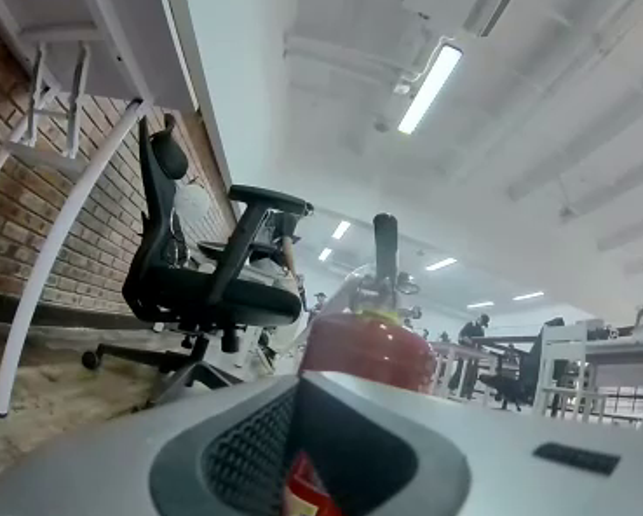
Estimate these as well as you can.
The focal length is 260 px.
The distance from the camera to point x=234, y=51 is 1.33 meters.
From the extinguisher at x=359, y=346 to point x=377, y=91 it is 3.18 meters.
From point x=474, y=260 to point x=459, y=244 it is 0.64 meters.
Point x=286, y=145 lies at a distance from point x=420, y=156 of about 1.97 meters.
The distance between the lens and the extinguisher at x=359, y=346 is 0.20 meters.
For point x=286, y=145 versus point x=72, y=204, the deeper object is point x=286, y=145.
